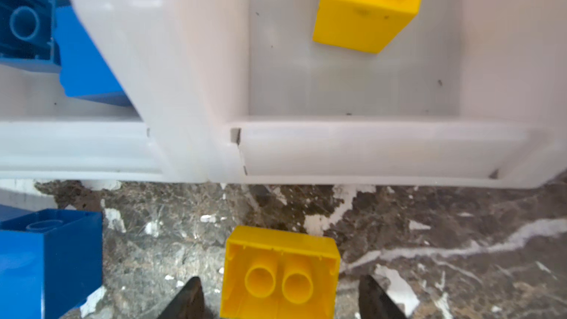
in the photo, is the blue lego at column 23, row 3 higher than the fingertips Yes.
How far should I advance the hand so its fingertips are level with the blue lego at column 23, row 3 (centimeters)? It's 6.6 cm.
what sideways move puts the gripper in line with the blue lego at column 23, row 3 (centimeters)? About 11.3 cm to the left, I think.
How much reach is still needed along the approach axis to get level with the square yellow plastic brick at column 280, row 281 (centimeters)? Roughly 1.0 cm.
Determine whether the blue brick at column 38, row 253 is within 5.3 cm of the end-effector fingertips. no
